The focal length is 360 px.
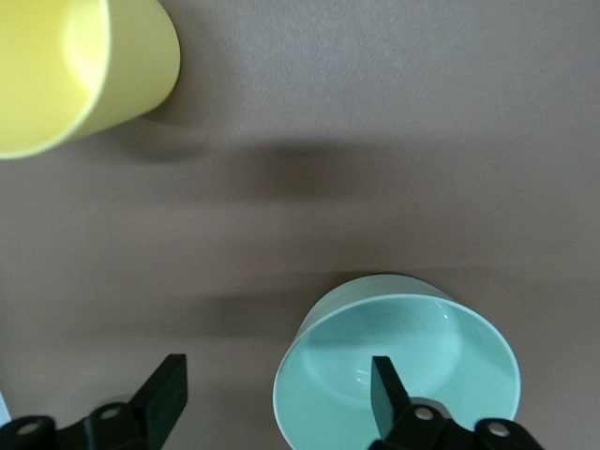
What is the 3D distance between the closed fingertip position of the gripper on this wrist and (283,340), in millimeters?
59

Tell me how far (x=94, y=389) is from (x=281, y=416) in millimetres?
138

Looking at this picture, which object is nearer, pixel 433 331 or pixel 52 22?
pixel 52 22

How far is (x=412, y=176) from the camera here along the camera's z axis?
0.19m

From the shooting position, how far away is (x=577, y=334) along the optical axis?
0.22m

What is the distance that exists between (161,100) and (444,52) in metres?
0.13

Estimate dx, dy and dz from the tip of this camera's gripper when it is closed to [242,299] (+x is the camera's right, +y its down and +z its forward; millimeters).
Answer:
(-25, -21, 50)

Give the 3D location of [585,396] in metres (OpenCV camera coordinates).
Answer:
(0.181, 0.107, 0.231)

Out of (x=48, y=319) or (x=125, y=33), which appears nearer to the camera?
(x=125, y=33)

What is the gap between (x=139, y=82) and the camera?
126 millimetres

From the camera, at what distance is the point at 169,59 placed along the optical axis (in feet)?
0.50

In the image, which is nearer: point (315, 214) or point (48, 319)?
point (315, 214)

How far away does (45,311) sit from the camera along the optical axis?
0.22m

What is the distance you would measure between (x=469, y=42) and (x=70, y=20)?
183 mm

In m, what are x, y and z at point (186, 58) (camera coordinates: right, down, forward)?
(-0.056, -0.081, 0.172)

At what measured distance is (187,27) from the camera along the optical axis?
168 millimetres

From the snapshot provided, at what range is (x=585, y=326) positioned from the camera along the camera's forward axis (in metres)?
0.21

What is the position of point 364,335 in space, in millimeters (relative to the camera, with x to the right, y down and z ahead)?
(37, 64, 221)

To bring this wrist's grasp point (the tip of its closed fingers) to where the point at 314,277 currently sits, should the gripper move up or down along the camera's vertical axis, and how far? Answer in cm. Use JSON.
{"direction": "up", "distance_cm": 3.5}

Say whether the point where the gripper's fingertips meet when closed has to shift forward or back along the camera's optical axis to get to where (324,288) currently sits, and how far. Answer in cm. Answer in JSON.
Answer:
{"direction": "forward", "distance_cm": 4.6}

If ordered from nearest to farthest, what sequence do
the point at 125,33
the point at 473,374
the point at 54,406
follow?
1. the point at 125,33
2. the point at 473,374
3. the point at 54,406

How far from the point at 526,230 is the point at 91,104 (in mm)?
206

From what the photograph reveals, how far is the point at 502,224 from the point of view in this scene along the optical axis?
0.19 metres

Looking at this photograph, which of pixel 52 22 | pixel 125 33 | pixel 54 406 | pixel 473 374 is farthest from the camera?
pixel 54 406

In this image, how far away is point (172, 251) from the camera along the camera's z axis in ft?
0.67

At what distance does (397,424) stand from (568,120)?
16.7 cm

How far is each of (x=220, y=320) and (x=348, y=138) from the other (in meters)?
0.13
